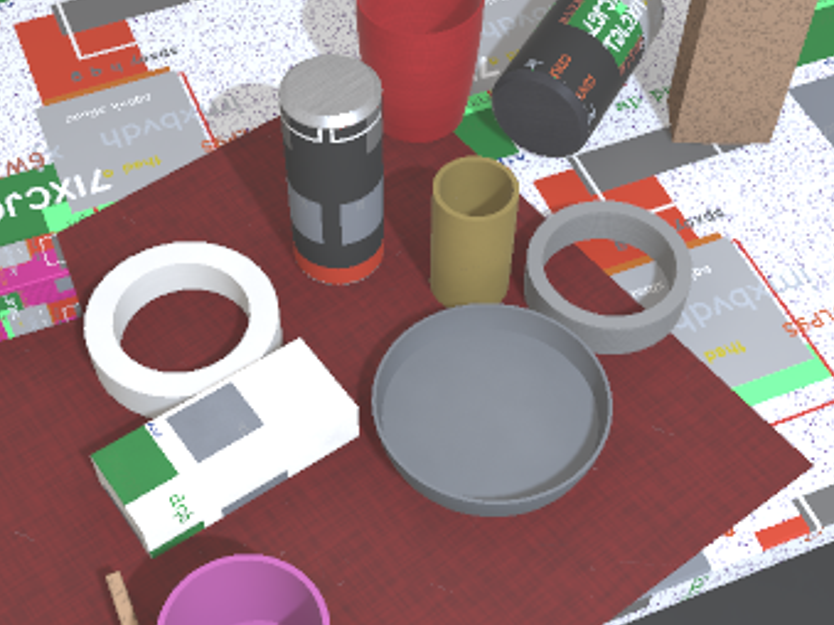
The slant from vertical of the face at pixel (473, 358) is 90 deg.
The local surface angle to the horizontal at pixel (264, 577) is 88 deg.
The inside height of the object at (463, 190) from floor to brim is 7.6 cm.
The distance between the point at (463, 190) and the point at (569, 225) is 7.4 cm.
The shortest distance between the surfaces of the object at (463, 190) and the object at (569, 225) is 0.9 cm.
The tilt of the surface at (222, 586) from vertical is 3 deg.
